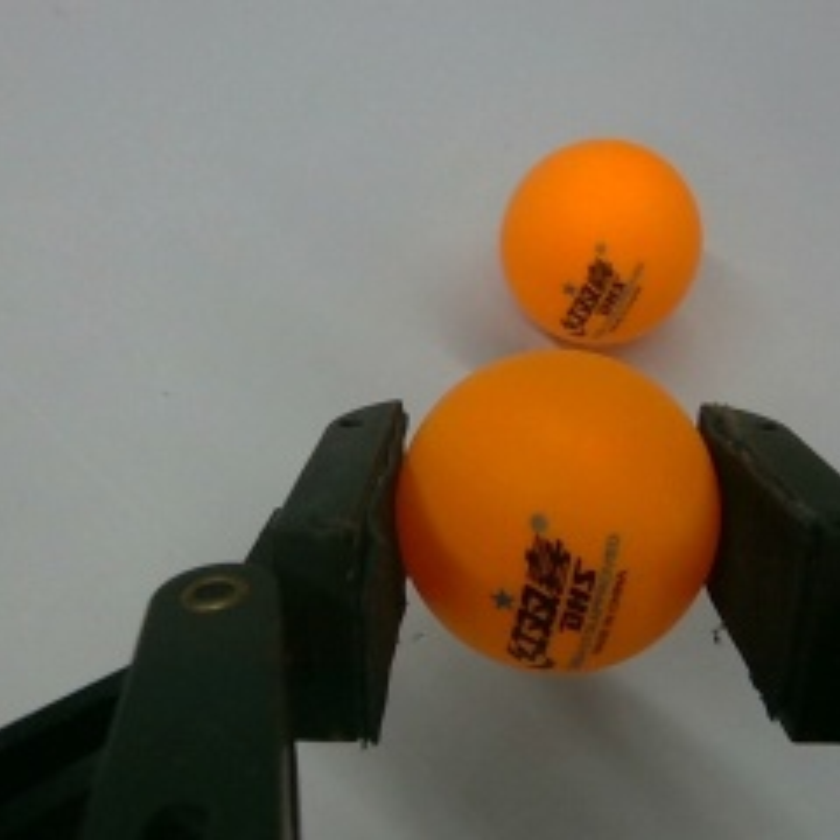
Query: how wide would u say the orange ping-pong ball is
I need it in inches.
Result: 1.3
Query: Compute the depth of the orange ping-pong ball in camera coordinates. I need it in inches.
Result: 2.6
